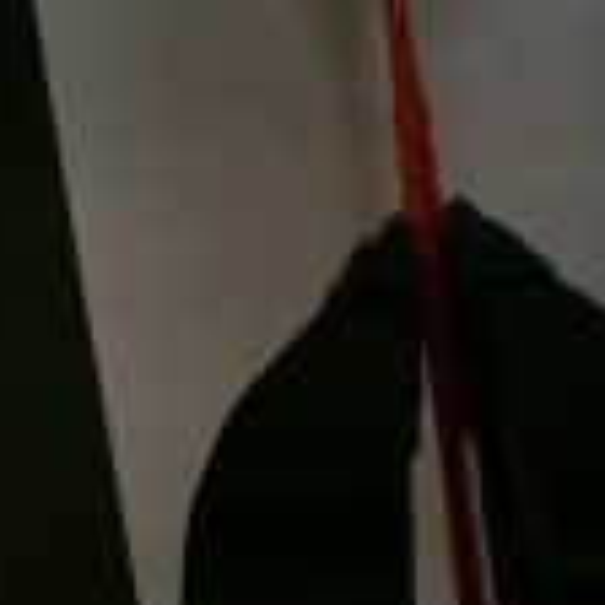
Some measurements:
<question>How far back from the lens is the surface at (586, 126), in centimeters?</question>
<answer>Roughly 19 cm.</answer>
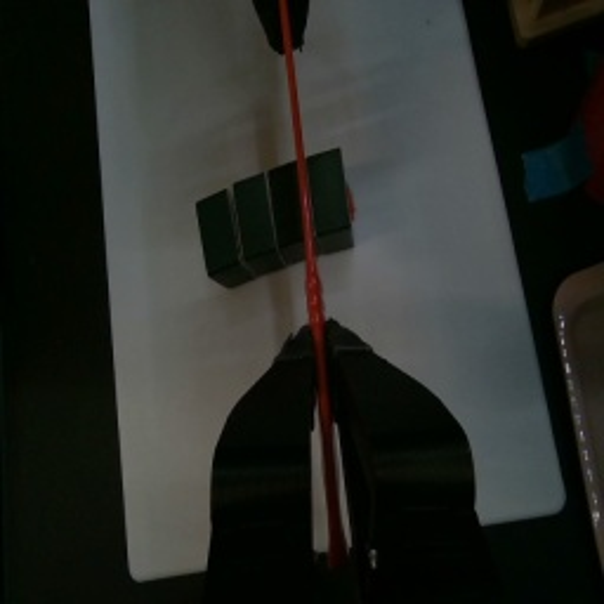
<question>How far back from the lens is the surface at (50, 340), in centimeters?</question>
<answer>Roughly 26 cm.</answer>
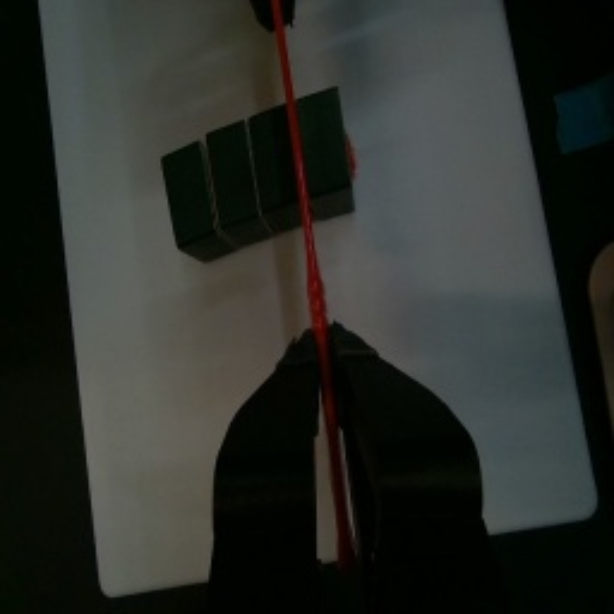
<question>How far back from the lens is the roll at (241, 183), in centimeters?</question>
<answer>Roughly 17 cm.</answer>
